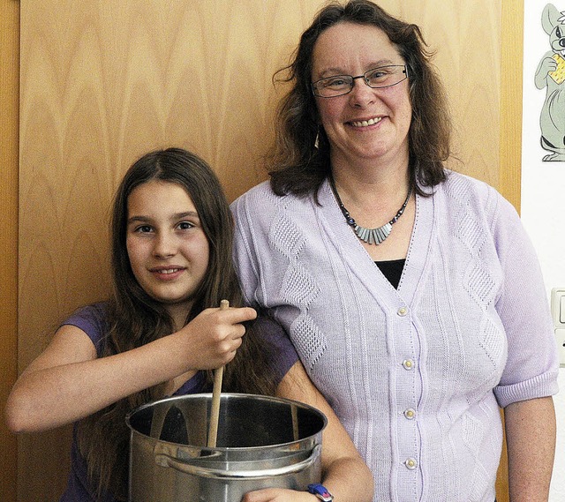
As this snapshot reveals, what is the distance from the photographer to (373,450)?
1.08m

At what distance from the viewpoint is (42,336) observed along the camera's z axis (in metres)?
1.37

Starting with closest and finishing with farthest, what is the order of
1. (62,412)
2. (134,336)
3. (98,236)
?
(62,412), (134,336), (98,236)

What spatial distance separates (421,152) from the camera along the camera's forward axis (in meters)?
1.23

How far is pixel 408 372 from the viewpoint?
3.56ft

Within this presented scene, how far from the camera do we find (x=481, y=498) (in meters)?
1.12

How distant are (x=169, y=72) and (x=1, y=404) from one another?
685 mm

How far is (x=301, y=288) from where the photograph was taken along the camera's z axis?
113cm

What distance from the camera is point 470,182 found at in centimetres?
120

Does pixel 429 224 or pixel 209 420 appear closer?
pixel 209 420

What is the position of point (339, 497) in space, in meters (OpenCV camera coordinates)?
(0.07, 0.31, 0.94)

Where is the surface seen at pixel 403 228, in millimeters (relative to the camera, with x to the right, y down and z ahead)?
(190, -35, 1175)

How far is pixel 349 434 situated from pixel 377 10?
65cm

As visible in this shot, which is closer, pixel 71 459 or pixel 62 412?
pixel 62 412

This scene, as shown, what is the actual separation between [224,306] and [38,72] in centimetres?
71

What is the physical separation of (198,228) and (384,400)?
0.37 meters

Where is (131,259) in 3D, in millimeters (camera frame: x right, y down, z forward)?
(-224, 13, 1116)

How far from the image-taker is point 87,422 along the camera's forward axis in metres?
1.10

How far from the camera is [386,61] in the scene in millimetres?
1151

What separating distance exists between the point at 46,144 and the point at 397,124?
63 cm

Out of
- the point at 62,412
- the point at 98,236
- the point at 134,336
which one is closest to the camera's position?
the point at 62,412

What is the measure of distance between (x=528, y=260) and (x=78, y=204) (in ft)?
2.57

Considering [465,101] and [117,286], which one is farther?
[465,101]
